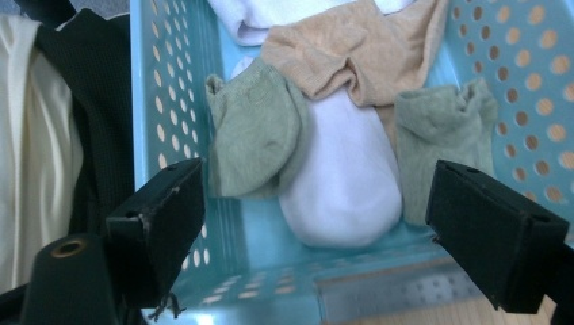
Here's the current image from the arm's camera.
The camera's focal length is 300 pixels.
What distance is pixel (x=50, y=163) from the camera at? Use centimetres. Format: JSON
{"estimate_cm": 20.5}
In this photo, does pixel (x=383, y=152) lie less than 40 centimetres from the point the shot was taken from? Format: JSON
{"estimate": true}
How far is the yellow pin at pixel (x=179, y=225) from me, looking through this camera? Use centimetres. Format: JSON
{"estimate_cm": null}
